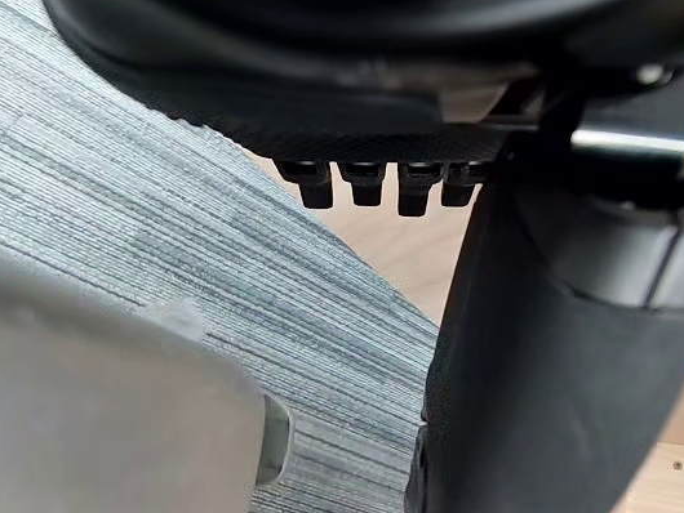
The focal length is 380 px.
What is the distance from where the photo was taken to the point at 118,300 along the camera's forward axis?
0.44 meters

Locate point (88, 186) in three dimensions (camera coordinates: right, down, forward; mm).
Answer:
(-272, -75, 454)

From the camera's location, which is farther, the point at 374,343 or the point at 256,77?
the point at 374,343

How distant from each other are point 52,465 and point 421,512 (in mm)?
94

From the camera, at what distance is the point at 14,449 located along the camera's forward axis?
3.93 inches

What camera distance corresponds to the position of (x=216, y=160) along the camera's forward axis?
0.52 metres

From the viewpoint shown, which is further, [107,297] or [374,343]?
[374,343]

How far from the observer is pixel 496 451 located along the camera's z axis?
0.05 metres

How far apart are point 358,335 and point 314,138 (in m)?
0.49

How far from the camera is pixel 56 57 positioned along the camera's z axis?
0.47m

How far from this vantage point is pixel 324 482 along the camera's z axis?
47.4 centimetres

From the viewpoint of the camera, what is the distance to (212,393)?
0.415 feet

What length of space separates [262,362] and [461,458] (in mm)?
451

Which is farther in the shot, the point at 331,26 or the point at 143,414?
the point at 143,414

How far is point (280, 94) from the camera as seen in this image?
0.170ft

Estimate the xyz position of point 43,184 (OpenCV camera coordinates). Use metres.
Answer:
(-0.307, -0.073, 0.439)

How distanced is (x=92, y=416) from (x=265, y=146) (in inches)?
3.48

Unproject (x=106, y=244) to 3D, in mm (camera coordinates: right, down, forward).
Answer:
(-251, -12, 447)

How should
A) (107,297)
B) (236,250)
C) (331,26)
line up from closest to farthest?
(331,26)
(107,297)
(236,250)

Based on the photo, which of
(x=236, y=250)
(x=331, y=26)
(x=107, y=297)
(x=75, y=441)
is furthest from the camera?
(x=236, y=250)

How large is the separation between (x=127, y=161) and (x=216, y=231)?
0.12 m

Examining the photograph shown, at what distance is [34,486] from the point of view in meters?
0.10

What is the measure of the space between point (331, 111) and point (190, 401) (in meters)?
0.10
